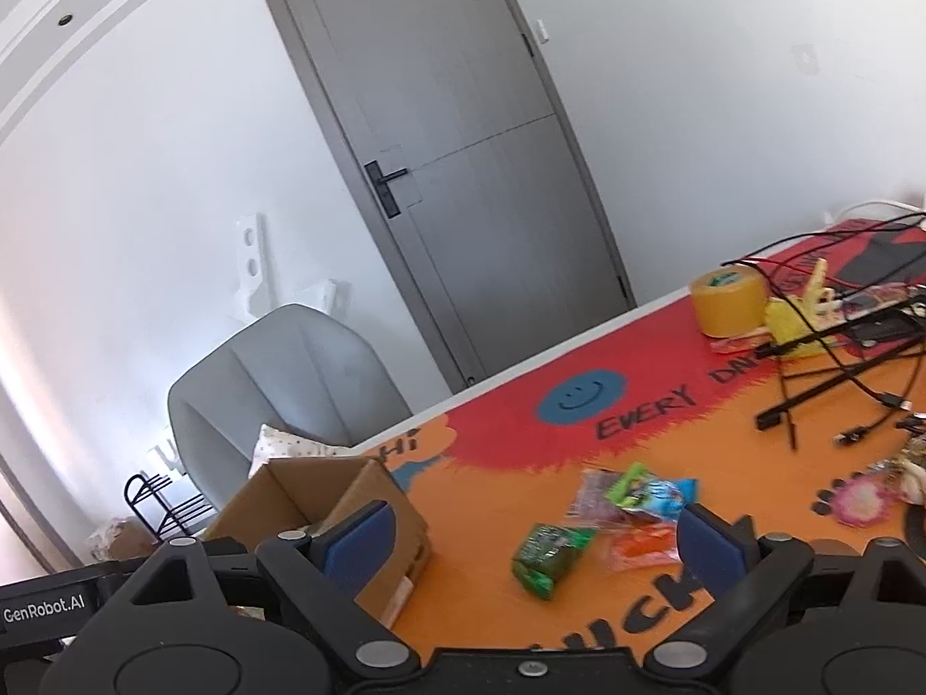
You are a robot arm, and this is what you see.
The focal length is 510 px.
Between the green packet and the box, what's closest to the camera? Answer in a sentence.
Comparing the green packet and the box, the smaller distance from the camera belongs to the green packet.
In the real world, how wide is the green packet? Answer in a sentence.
A gripper closing on the green packet needs an opening of about 0.036 meters.
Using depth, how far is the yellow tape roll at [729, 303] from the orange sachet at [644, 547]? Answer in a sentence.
A straight line from the yellow tape roll to the orange sachet would be 0.286 meters long.
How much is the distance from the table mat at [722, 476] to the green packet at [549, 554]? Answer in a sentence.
The real-world distance between the table mat and the green packet is approximately 0.138 meters.
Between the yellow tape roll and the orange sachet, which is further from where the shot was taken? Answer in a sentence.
Measured from the camera, the farther of the orange sachet and the yellow tape roll is the yellow tape roll.
